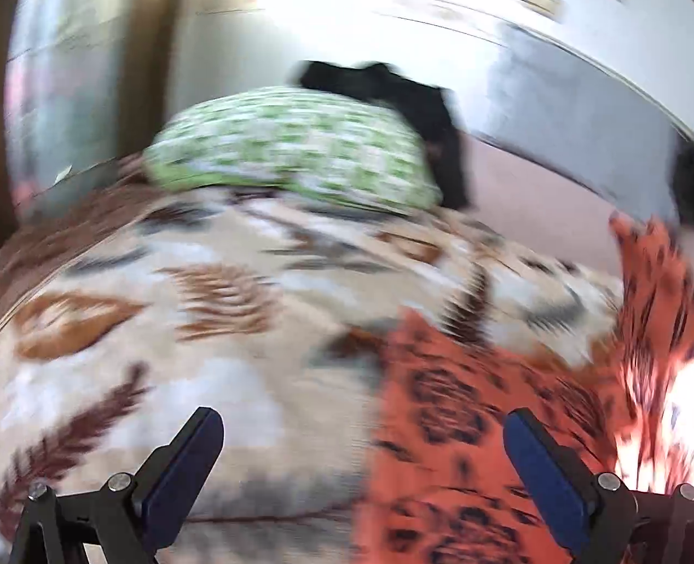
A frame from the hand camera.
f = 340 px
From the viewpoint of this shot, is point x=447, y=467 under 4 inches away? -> Nope.
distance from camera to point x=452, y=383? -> About 11.1 inches.
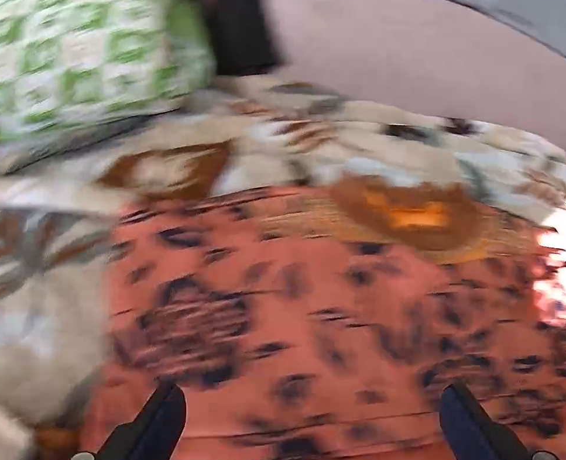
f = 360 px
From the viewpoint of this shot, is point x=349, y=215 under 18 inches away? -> Yep.
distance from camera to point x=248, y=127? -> About 15.0 inches.
